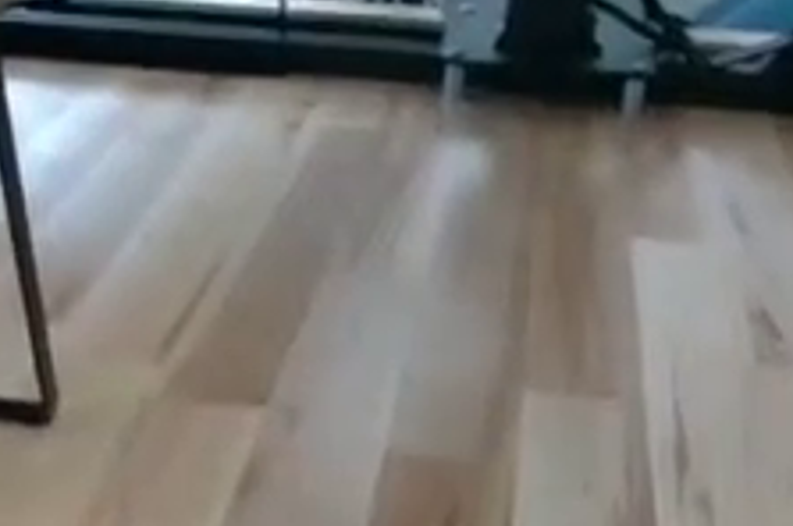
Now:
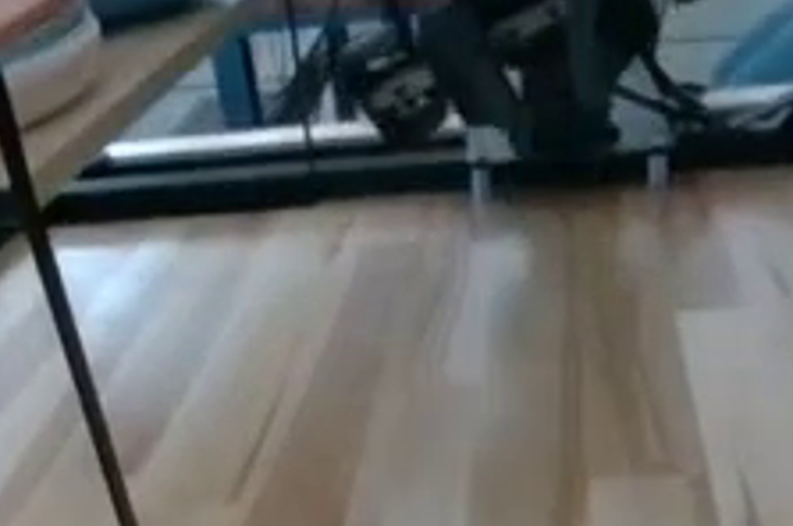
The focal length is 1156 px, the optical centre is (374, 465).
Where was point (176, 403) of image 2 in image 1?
[110, 253]
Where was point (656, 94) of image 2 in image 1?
[643, 17]
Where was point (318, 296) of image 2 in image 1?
[271, 169]
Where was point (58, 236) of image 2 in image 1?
[7, 64]
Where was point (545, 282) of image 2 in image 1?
[505, 189]
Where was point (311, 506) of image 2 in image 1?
[238, 379]
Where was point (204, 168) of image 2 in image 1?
[168, 19]
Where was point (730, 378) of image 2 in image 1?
[678, 312]
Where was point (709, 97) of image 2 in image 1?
[694, 32]
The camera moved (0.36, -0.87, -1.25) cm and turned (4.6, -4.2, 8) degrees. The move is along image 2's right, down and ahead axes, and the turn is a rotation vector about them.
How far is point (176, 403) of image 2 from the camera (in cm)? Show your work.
Match in image 1: (110, 253)
Lens distortion: small
With the camera's turn undone = (110, 253) rotated by (-4.6, 4.2, -8) degrees = (180, 382)
Disparity in y = 382 − 403 = -21 px
Pixels from centre = 382 − 465 = -83 px
Depth = (focal length × move down − pixels from centre × move ahead) / disparity = (1156 × (-0.87) − (-83) × (-1.25)) / (-21) = (-1005.72 − 103.75) / (-21) = -1109.47 / (-21) = 52.8 cm
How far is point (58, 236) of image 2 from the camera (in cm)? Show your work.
Match in image 1: (7, 64)
Lens distortion: small
With the camera's turn undone = (7, 64) rotated by (-4.6, 4.2, -8) degrees = (62, 219)
Disparity in y = 219 − 236 = -17 px
Pixels from centre = 219 − 465 = -246 px
Depth = (focal length × move down − pixels from centre × move ahead) / disparity = (1156 × (-0.87) − (-246) × (-1.25)) / (-17) = (-1005.72 − 307.5) / (-17) = -1313.22 / (-17) = 77.2 cm
